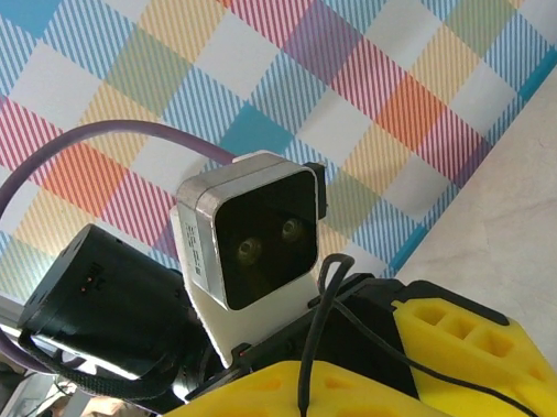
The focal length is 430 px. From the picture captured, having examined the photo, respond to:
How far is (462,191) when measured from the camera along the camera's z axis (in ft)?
2.12

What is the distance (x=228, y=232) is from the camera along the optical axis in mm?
137

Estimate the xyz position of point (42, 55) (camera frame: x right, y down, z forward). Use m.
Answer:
(-0.309, -0.200, 0.582)

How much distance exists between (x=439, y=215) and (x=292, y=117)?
0.991ft

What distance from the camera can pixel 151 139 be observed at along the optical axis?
62.7 centimetres

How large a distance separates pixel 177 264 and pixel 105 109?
24.9 cm

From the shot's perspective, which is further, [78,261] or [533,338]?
[533,338]

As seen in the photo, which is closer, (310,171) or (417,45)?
(310,171)

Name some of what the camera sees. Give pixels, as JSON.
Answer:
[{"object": "black cable", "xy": [318, 330]}]

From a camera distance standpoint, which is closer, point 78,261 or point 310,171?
point 310,171

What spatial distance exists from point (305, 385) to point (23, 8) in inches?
25.75

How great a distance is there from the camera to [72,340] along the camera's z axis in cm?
18.7

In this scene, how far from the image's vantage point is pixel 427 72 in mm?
654

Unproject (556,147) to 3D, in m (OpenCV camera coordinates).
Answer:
(0.349, -0.076, 0.527)

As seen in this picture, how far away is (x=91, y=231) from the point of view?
20.1 cm

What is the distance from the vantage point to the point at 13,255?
645 millimetres

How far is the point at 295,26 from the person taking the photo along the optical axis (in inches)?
24.10

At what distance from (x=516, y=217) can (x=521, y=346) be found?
0.45 metres
